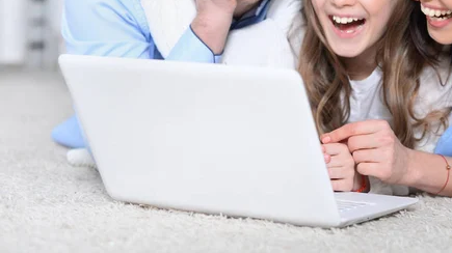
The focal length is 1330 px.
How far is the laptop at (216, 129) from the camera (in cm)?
147.3
